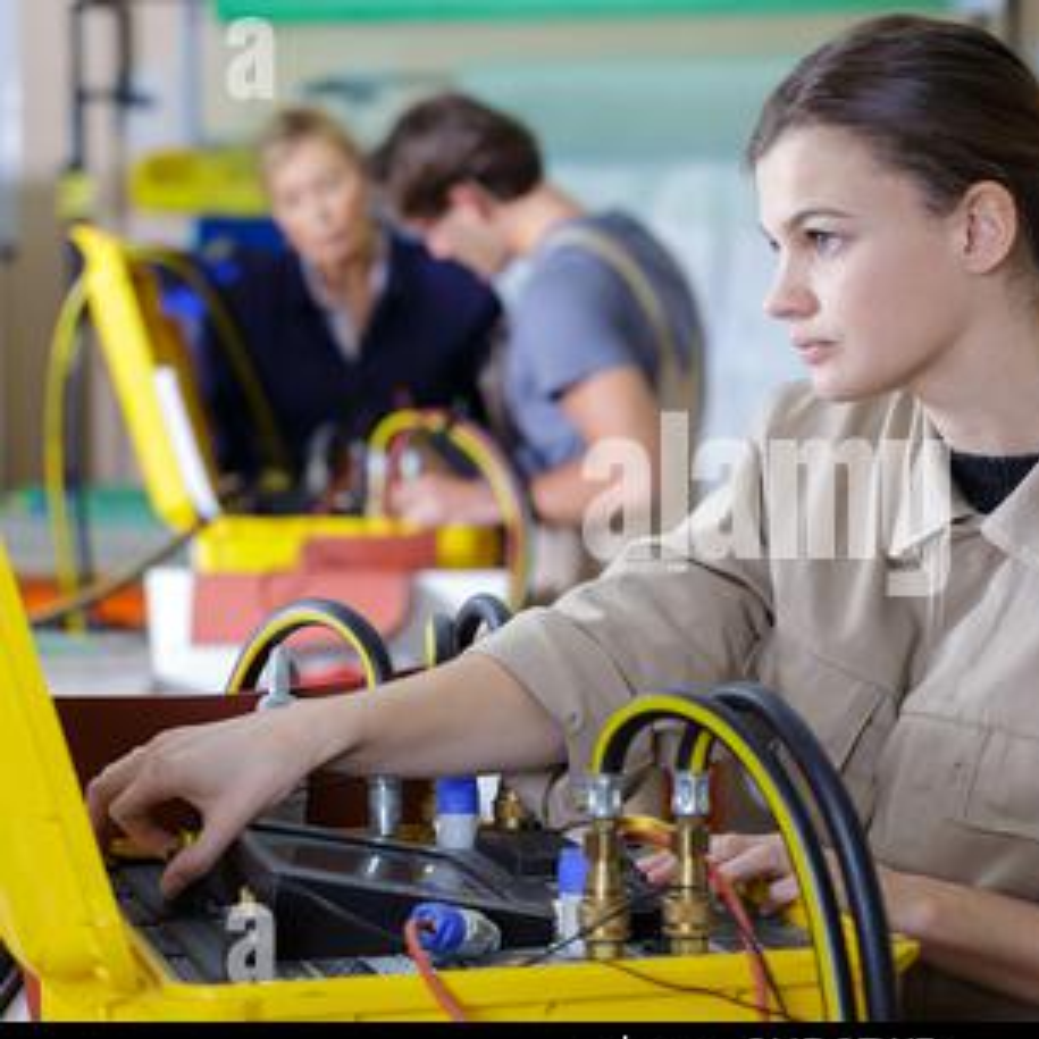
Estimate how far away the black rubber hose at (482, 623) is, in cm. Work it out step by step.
Edge pixels: (453, 645), (509, 609)
Real span ≈ 4.8 cm
Span in pixels = √((509 - 453)² + (645 - 609)²) = 67 px
Focal length ≈ 4110 px
Depth = focal length × real span / span in pixels = 4110 × 4.8 / 67 = 294.4 cm
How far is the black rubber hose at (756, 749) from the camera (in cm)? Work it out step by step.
Edge pixels: (618, 709), (892, 1018)
Real span ≈ 21.2 cm
Span in pixels = √((892 - 618)² + (1018 - 709)²) = 413 px
Depth = focal length × real span / span in pixels = 4110 × 21.2 / 413 = 211.0 cm
